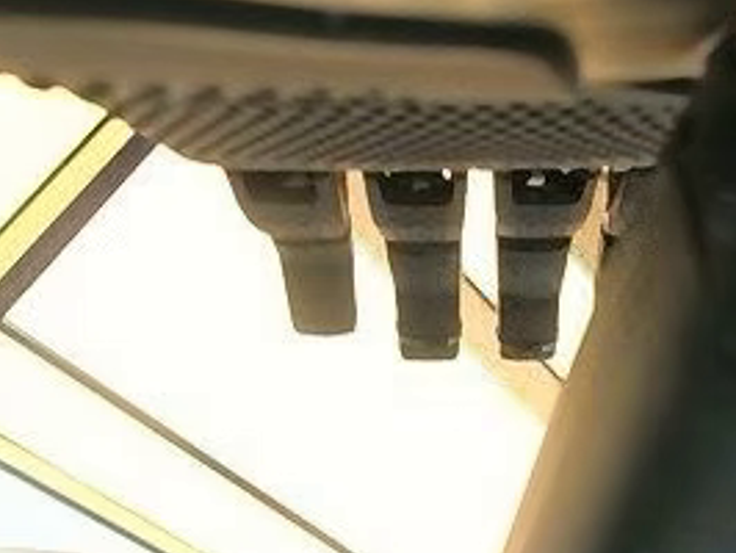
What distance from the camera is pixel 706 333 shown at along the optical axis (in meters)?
0.051

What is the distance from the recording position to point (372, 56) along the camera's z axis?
0.065 meters

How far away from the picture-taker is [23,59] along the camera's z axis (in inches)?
2.77

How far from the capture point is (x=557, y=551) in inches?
2.40

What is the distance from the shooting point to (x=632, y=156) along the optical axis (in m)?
0.075

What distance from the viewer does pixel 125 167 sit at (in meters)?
0.622

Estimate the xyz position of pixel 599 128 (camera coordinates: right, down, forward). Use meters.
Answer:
(0.019, -0.012, 0.072)

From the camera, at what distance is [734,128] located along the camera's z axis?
5.4cm

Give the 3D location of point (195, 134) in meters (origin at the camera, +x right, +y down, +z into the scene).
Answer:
(-0.015, -0.012, 0.082)

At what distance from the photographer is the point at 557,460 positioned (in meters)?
0.064

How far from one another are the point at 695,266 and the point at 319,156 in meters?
0.042

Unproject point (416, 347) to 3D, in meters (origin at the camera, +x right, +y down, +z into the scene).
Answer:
(0.008, 0.013, 0.148)

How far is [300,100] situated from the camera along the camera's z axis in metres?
0.075
